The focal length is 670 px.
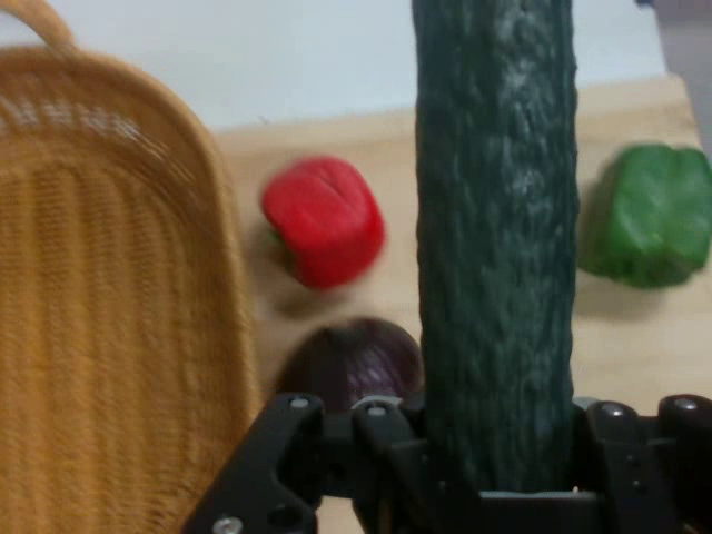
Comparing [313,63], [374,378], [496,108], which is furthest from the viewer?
[313,63]

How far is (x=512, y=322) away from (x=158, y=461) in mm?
333

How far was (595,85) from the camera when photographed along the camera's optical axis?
1.528 ft

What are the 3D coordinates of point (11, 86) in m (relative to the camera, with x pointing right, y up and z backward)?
(-0.215, 0.112, -0.423)

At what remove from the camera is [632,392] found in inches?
16.19

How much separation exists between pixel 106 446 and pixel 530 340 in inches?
13.76

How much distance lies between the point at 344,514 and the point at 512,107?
1.108 feet

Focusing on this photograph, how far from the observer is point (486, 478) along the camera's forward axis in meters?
0.122

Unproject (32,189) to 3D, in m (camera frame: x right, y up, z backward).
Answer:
(-0.216, 0.051, -0.453)

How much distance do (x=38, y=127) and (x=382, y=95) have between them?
23.0 cm

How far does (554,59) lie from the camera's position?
0.394 feet

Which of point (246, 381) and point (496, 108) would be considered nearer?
point (496, 108)

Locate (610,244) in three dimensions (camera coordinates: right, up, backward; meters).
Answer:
(0.142, 0.012, -0.378)

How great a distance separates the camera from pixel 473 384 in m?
0.123

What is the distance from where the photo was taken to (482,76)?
118mm

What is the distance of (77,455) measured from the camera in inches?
15.93

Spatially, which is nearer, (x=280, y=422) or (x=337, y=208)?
(x=280, y=422)

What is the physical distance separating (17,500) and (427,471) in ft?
1.209

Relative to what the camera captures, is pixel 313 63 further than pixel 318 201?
Yes

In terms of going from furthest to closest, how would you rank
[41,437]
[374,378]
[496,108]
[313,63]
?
[313,63], [41,437], [374,378], [496,108]

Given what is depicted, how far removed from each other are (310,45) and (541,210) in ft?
1.337

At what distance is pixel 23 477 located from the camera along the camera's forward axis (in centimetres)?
40.0

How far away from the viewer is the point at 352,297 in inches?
17.06
